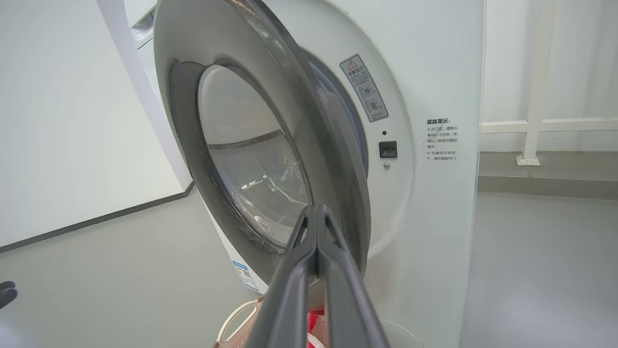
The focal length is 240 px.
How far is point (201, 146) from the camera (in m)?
0.499
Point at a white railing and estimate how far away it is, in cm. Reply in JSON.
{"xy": [537, 124], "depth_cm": 91.1}
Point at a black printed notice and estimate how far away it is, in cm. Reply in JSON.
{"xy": [353, 65], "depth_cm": 29.2}
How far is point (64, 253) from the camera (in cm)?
142.3
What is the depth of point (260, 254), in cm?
51.5
